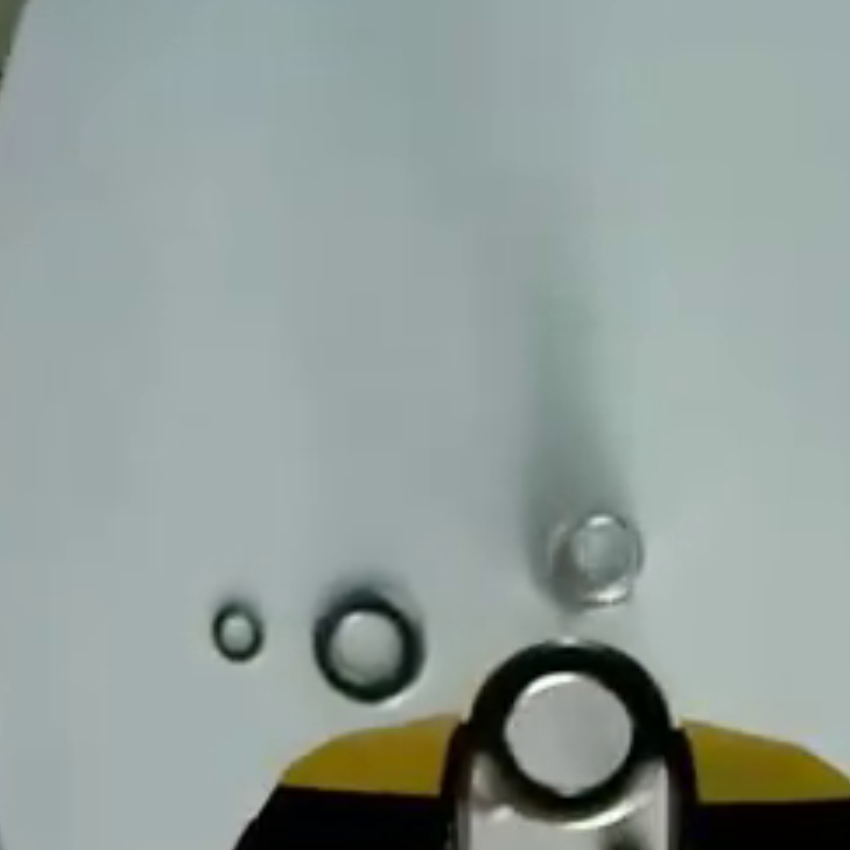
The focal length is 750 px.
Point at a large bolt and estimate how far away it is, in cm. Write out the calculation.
Position in the image: (596, 557)
Edges: (596, 512), (596, 606)
Apparent size = 606 − 512 = 94 px
True size ≈ 2.1 cm
Depth = focal length × true size ÷ apparent size = 750 × 2.1 ÷ 94 = 16.8 cm
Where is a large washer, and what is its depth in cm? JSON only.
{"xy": [568, 732], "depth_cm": 20.9}
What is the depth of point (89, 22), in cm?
28.1
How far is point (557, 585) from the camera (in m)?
0.220
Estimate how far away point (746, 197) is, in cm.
25.2
